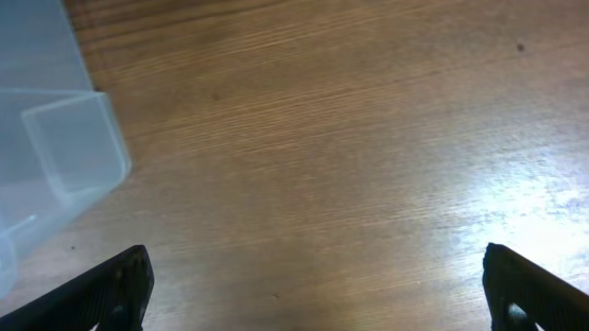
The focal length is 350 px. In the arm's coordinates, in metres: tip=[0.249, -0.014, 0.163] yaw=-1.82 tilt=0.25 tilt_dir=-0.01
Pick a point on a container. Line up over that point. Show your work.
Container: pixel (50, 150)
Where the gripper would land: (324, 142)
Error right in the image ≈ -0.180 m
Error up in the image ≈ 0.002 m
Image right, in the arm's axes = (cos(yaw), sin(yaw)) = (cos(-1.82), sin(-1.82)) = (-0.247, -0.969)
Image up, in the arm's axes = (-sin(yaw), cos(yaw)) = (0.969, -0.247)
Move = error right × image right + error up × image up = -0.180 × (-0.247, -0.969) + 0.002 × (0.969, -0.247) = (0.046, 0.174) m
Goal = tip + move = (0.249, -0.014) + (0.046, 0.174) = (0.295, 0.160) m
Length of the move = √(0.046² + 0.174²) = 0.180 m
Lined up to begin with (within 0.02 m)? 0.180 ≥ 0.02, so no
